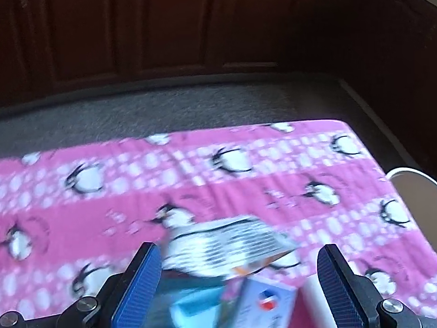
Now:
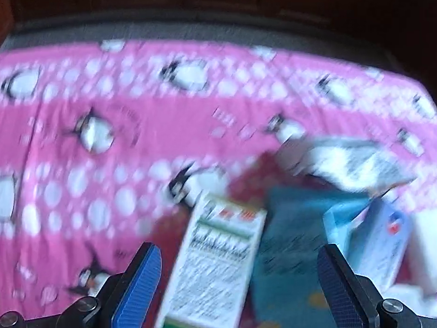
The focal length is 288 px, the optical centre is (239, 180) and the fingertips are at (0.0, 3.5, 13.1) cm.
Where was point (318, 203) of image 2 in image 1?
[173, 295]
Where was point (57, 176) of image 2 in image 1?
out of view
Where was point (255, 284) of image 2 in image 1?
out of view
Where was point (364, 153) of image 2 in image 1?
[233, 233]
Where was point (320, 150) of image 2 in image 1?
[179, 242]
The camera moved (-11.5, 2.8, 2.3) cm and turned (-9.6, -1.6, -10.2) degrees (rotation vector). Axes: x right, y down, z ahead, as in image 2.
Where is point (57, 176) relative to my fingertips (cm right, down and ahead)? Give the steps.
In image 1: out of view, so can't triangulate
Estimated depth: about 21.1 cm
Right of the camera: about -15.6 cm
Down from the camera: about -0.3 cm
From the fingertips = (right, down, depth) - fingertips = (-15.6, -0.3, 21.1) - (0.0, 3.5, 13.1) = (-15.6, -3.8, 8.0) cm
Between the fingers? no
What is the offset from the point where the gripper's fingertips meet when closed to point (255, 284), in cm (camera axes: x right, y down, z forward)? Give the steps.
In image 1: out of view, so can't triangulate
Estimated depth: about 19.1 cm
Right of the camera: about 1.1 cm
Down from the camera: about 7.3 cm
From the fingertips = (right, down, depth) - fingertips = (1.1, 7.3, 19.1) - (0.0, 3.5, 13.1) = (1.1, 3.8, 6.0) cm
Between the fingers? no
